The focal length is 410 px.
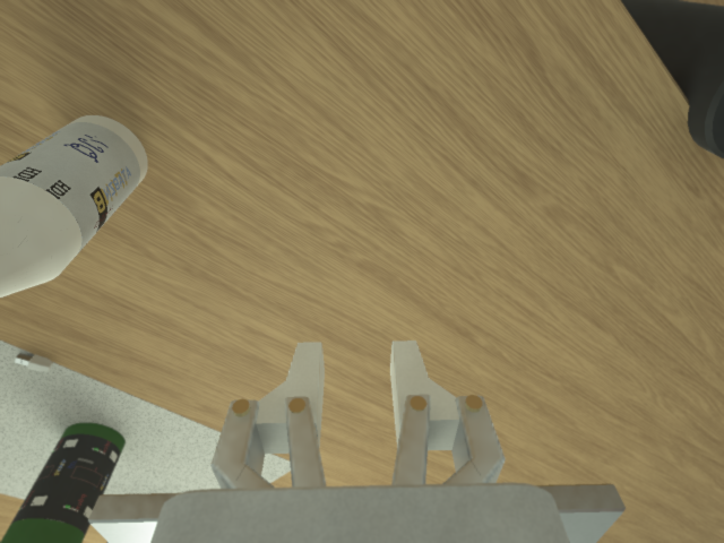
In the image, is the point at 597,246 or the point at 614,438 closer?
the point at 597,246

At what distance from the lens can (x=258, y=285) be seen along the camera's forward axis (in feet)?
1.234

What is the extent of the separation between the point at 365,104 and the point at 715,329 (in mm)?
442

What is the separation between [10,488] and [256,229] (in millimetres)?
571

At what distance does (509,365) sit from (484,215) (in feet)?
0.667

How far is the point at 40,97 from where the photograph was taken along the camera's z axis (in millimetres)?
272

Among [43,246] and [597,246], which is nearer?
[43,246]

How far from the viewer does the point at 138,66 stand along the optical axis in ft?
0.865

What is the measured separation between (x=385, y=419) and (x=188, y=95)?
0.410 meters

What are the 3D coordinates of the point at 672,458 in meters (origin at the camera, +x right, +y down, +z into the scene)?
(0.456, 0.275, 0.607)

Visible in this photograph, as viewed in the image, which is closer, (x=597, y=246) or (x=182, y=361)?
(x=597, y=246)

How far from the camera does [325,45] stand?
0.261 meters

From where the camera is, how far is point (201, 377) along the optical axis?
45.0cm

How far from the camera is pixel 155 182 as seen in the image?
31.2 cm

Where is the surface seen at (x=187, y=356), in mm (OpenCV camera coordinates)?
(-182, 89, 429)

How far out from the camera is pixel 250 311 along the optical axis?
39.5 centimetres

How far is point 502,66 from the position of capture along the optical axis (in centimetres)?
27.3
